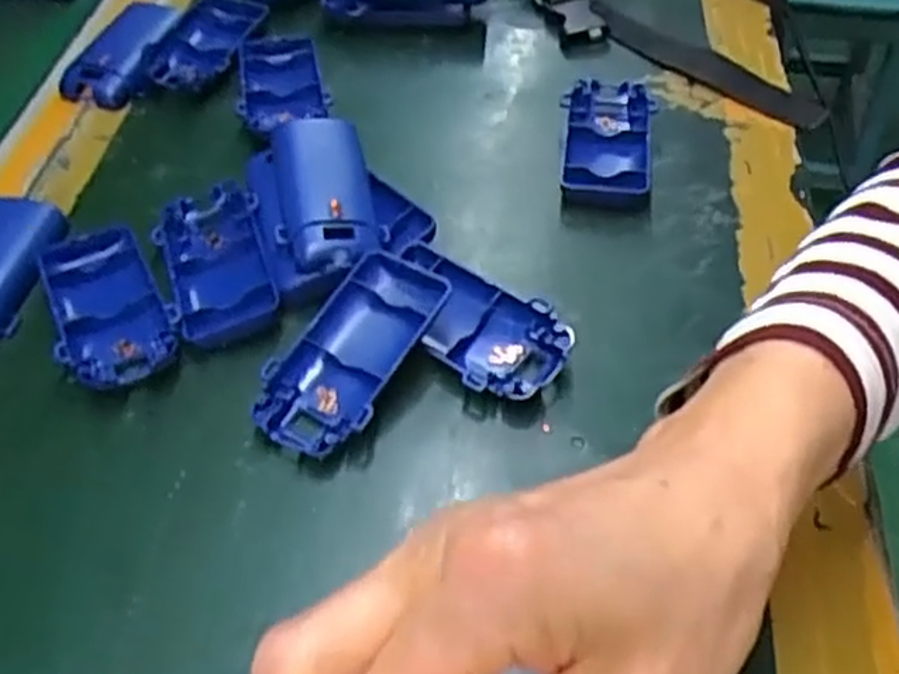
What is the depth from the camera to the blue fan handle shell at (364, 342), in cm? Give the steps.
Edge pixels: (403, 259), (283, 446)
Physical size across the line of sight ≈ 9.4 cm
Size in the image = √((403 − 283)² + (446 − 259)²) = 222 px
Focal length ≈ 910 px
Depth = focal length × physical size / size in the image = 910 × 9.4 / 222 = 38.5 cm
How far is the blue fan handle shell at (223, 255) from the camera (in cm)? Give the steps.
Edge pixels: (191, 198), (235, 342)
Physical size across the line of sight ≈ 7.0 cm
Size in the image = √((235 − 191)² + (342 − 198)²) = 151 px
Depth = focal length × physical size / size in the image = 910 × 7.0 / 151 = 42.2 cm
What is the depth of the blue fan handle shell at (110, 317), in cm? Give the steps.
Edge pixels: (89, 232), (125, 386)
Physical size across the line of sight ≈ 7.1 cm
Size in the image = √((125 − 89)² + (386 − 232)²) = 158 px
Depth = focal length × physical size / size in the image = 910 × 7.1 / 158 = 40.9 cm
